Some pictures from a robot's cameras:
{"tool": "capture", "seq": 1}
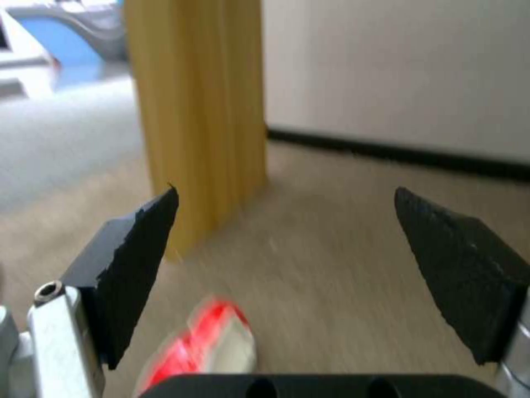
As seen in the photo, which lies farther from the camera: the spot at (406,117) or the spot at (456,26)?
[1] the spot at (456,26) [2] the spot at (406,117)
2

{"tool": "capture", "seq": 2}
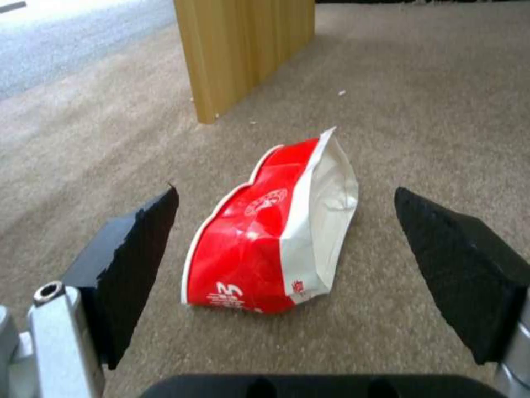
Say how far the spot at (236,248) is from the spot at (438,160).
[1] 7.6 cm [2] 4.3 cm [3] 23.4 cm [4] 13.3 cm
3

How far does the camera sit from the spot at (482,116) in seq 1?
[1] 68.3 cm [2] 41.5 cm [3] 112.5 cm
1

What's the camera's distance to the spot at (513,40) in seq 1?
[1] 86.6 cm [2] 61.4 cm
2

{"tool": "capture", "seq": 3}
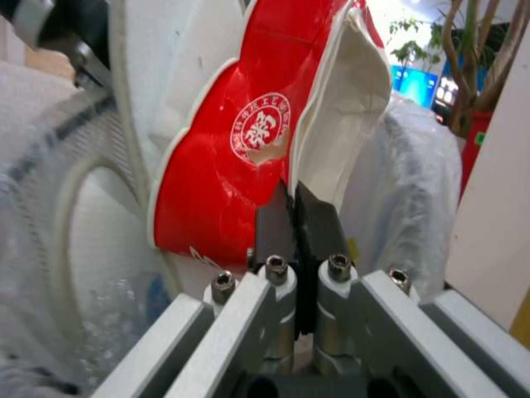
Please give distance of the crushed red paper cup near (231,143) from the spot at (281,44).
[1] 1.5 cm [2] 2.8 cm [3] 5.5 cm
3

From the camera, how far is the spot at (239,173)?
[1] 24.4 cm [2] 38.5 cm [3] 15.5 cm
3

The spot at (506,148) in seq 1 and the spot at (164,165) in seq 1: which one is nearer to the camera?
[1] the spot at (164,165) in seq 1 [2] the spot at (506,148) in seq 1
1

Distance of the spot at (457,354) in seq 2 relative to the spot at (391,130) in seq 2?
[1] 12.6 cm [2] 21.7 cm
2

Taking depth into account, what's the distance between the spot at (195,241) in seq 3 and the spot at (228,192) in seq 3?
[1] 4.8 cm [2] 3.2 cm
2

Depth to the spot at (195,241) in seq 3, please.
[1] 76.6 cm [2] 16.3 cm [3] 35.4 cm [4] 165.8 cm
2

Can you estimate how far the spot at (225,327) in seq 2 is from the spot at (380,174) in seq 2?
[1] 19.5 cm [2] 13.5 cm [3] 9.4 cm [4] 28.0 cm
1

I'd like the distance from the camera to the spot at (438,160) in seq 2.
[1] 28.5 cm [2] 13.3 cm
1

